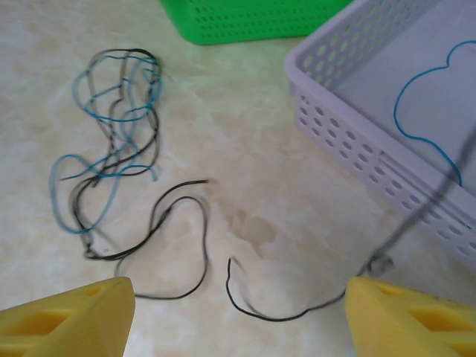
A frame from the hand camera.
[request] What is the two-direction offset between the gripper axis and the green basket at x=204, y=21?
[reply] 3.3 cm left, 9.0 cm up
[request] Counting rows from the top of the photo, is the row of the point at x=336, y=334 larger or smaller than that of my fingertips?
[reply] larger
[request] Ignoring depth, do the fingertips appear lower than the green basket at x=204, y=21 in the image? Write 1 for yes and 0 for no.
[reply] 1
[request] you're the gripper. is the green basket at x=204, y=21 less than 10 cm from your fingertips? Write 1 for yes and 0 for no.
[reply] 0
